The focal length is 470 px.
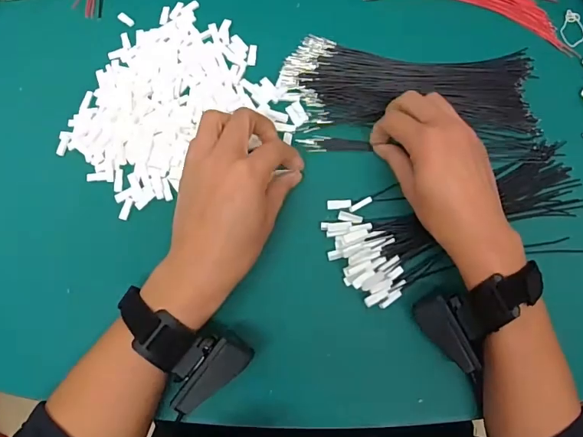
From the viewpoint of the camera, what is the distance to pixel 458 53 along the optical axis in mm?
417

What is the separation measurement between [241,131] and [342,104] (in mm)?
109

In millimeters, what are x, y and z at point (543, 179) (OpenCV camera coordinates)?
(237, -32, 395)

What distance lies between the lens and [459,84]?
39.9 cm

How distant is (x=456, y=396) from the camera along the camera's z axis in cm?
35.9

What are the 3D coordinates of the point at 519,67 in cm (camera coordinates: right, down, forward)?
(22.6, -14.0, 40.4)

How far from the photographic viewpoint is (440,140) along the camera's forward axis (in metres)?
0.311

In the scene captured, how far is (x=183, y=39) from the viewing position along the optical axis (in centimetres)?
40.7

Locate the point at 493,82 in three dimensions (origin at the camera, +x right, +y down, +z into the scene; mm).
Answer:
(193, -122, 402)

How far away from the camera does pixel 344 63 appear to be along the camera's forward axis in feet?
1.290

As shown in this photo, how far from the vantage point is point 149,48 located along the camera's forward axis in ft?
1.332

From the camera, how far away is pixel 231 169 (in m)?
0.312

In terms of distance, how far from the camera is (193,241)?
315 mm
